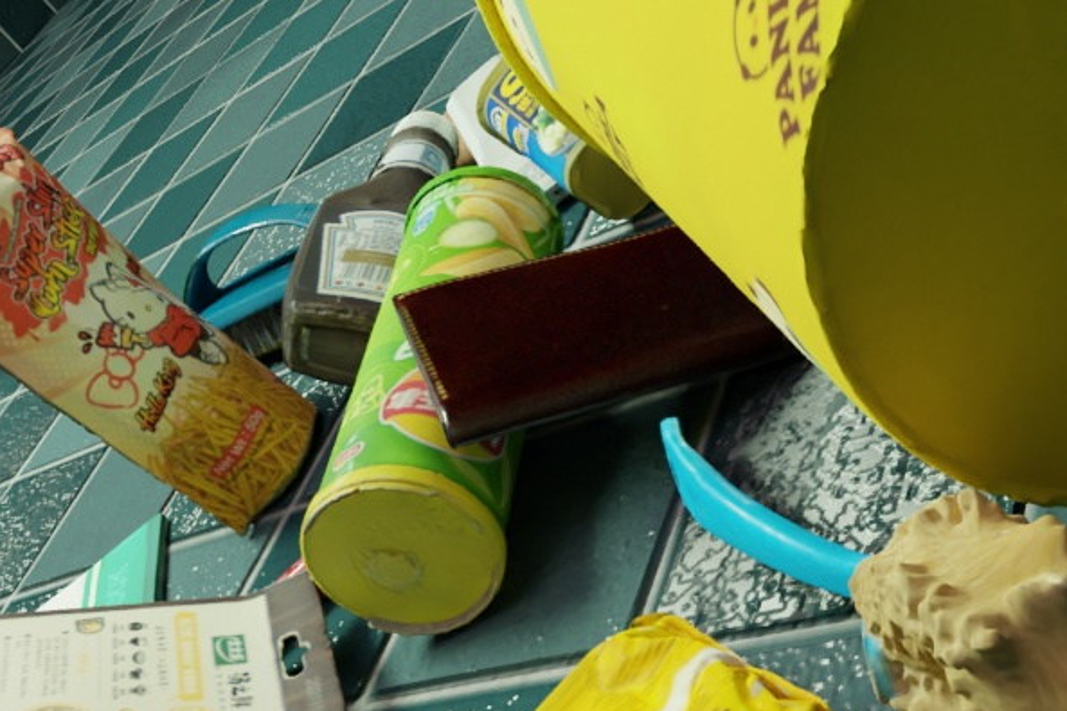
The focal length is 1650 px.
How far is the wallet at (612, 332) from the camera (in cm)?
58.2
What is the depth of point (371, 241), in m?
0.782
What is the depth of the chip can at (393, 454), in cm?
64.5
